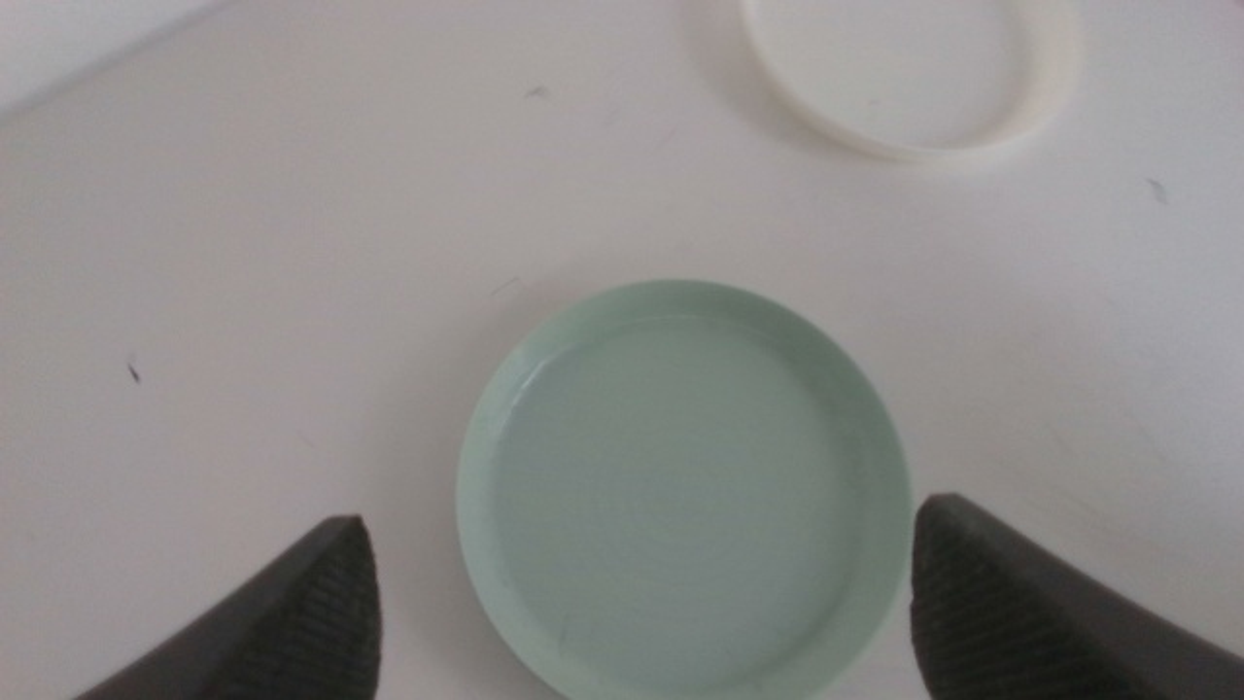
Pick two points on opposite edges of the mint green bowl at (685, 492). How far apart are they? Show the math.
Actual size ≈ 18.8 cm
Opposite edges: (457, 489), (908, 489)
Size in pixels = 908 - 457 = 451 px
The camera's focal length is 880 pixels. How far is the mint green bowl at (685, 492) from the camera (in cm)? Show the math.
Depth = focal length * actual size / size in pixels = 880 * 18.8 / 451 = 36.7 cm
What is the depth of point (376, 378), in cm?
39.7
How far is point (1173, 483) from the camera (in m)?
0.405
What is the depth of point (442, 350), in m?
0.406
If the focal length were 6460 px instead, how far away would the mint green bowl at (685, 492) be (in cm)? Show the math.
Depth = focal length * actual size / size in pixels = 6460 * 18.8 / 451 = 269.3 cm
